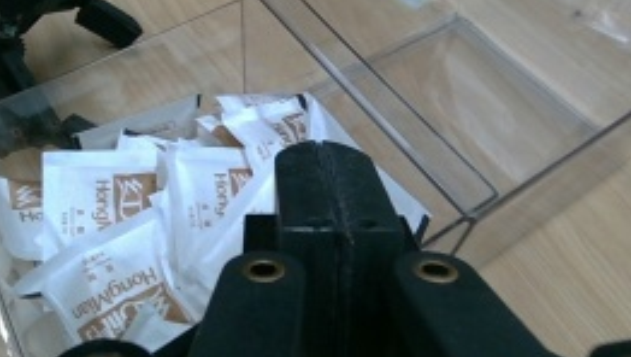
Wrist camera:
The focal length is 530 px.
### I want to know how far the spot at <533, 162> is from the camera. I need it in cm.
33.4 cm.

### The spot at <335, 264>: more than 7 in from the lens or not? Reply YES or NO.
NO.

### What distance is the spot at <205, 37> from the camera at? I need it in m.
0.280 m.

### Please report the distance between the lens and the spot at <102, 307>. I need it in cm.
19.7 cm.

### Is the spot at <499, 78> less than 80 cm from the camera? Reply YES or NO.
YES.

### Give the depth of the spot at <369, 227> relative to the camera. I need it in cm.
8.5 cm.

